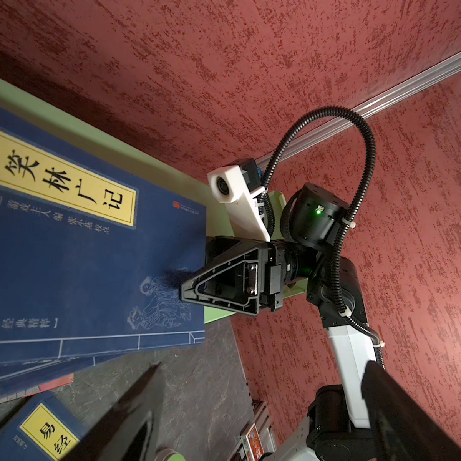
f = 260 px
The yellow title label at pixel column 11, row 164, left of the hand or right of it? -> left
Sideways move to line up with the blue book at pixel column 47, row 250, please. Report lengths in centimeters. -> left 12.9
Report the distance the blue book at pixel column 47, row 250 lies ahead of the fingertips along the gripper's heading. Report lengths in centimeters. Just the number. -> 7.0
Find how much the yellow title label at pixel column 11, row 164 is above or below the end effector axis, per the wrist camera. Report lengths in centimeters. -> up 5.2
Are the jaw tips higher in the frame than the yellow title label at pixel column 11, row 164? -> no
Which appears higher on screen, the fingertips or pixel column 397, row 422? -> the fingertips
